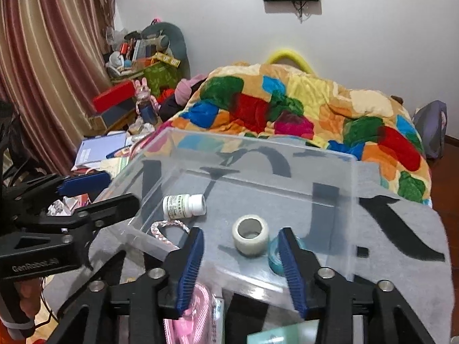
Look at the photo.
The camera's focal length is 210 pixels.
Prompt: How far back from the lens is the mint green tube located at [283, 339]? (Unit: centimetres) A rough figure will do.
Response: about 14 centimetres

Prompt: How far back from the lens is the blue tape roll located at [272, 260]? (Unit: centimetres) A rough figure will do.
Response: about 19 centimetres

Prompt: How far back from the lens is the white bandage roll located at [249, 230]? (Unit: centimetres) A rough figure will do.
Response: about 22 centimetres

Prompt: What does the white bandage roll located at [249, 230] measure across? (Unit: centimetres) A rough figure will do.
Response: about 4 centimetres

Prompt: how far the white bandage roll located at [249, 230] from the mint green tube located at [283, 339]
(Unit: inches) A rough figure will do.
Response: about 5 inches

